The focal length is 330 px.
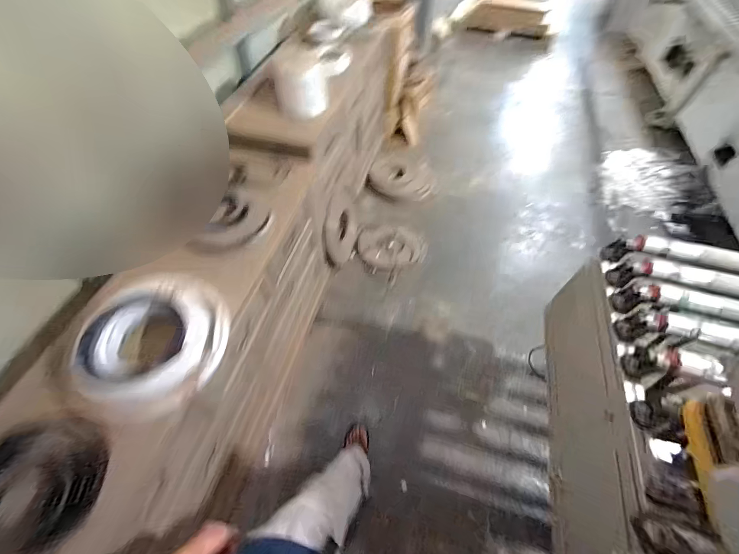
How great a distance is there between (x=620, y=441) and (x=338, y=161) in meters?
1.532

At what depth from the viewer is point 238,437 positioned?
1174mm

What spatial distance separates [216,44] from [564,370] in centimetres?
181.0

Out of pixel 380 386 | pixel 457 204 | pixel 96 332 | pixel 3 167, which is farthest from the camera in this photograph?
pixel 457 204

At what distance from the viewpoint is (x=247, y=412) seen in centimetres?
120.1

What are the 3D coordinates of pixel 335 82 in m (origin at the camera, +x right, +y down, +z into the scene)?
(-0.143, -0.829, 1.387)

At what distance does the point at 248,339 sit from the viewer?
3.428 ft

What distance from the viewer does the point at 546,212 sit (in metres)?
2.262

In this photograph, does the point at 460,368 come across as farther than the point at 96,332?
Yes

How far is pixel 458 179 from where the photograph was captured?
2.455m

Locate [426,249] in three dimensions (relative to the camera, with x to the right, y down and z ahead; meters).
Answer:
(0.357, -0.171, 2.019)

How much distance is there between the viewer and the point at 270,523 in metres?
0.645

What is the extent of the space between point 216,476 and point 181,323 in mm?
613

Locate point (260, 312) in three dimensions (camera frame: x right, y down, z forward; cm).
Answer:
(-36.6, 12.0, 109.6)

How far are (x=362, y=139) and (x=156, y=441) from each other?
1818mm

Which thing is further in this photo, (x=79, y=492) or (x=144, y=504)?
(x=144, y=504)

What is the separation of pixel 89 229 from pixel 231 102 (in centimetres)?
75.2

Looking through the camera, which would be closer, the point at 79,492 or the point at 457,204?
the point at 79,492

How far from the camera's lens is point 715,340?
71.3cm

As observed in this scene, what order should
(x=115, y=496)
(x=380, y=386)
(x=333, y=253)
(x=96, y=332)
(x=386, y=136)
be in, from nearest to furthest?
(x=115, y=496) < (x=96, y=332) < (x=380, y=386) < (x=333, y=253) < (x=386, y=136)

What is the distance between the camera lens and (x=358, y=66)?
69.13 inches

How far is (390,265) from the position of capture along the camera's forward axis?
6.380 ft

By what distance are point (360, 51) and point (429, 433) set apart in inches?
79.48
